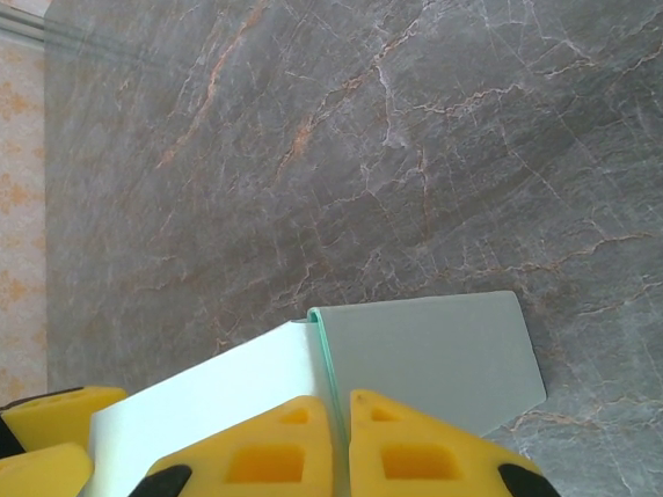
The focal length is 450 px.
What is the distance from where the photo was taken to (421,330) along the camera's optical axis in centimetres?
12.3

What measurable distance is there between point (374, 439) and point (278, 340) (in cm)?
4.1

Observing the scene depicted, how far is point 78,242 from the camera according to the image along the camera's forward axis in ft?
1.76

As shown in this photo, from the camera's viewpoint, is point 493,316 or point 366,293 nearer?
point 493,316

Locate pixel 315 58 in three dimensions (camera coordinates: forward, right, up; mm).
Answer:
(249, -9, 105)

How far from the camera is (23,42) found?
0.70 meters

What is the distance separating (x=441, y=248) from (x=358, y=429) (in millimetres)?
128

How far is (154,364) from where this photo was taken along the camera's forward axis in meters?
0.39

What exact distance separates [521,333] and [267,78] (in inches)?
8.30

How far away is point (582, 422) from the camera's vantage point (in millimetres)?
151

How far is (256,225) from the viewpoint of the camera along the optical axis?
0.936 feet

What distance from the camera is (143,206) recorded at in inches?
16.05

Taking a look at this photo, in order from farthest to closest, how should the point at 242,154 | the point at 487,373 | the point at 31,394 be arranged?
the point at 31,394
the point at 242,154
the point at 487,373

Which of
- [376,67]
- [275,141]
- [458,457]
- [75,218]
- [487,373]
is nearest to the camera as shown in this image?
[458,457]

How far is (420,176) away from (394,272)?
0.148 ft

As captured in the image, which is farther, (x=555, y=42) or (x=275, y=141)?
(x=275, y=141)

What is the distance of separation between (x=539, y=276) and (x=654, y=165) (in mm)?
51

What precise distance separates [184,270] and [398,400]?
0.28 meters

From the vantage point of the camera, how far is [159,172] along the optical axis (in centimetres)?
38.6

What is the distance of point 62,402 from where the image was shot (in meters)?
0.24

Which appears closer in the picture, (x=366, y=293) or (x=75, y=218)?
(x=366, y=293)

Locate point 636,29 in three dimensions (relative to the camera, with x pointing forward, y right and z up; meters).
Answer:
(0.141, 0.098, 0.071)

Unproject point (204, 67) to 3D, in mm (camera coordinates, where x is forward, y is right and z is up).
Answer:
(334, -94, 133)
